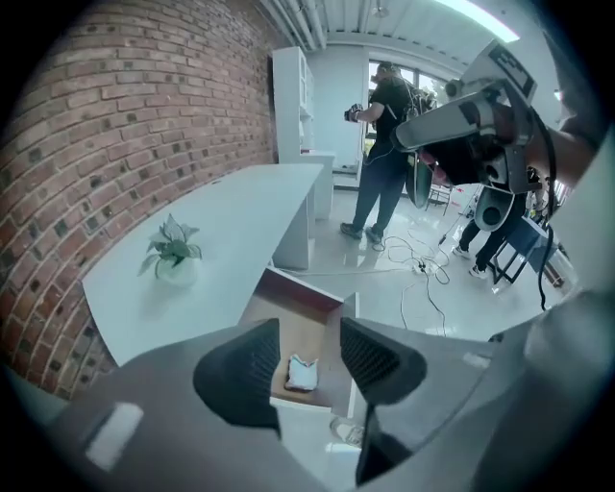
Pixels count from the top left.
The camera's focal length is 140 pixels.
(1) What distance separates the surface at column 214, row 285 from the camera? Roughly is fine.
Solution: Approximately 176 millimeters
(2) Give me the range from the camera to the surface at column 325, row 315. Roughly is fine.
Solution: Approximately 455 millimeters
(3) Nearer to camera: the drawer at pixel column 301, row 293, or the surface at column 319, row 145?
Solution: The drawer at pixel column 301, row 293
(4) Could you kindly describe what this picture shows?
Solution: A wide-angle view past a gripper's dark fingers shows an indoor room where an open drawer sits below a white surface beside a brick wall, with people and equipment in the background.
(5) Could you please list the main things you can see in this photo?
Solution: I can see a brick wall, a white table with a potted plant, an open drawer with a small item inside, people, cables on the floor, a robot arm and dark gripper fingers.
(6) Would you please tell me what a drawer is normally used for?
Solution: A drawer is normally used for storing things and keeping them tidy.
